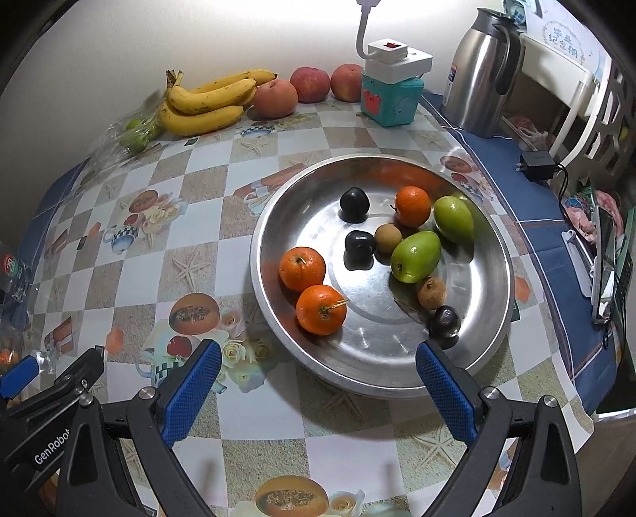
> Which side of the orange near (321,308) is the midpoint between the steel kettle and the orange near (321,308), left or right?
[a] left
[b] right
[b] right
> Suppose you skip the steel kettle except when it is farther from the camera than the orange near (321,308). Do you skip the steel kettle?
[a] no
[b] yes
[a] no
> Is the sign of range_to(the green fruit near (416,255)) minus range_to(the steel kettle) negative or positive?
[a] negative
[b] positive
[a] negative
